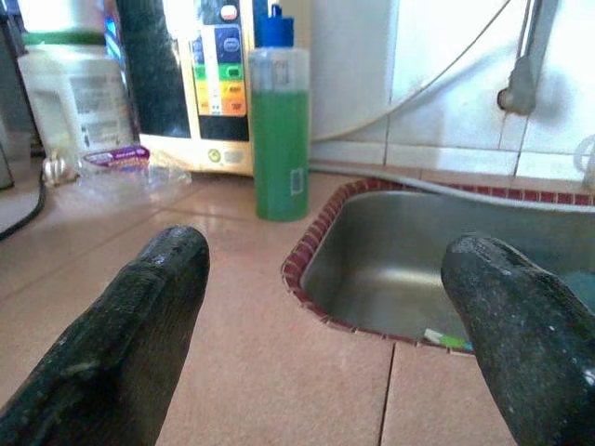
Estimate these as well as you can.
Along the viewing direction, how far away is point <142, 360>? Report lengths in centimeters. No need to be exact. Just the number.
6
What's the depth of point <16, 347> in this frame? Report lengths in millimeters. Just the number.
237
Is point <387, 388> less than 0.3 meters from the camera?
yes
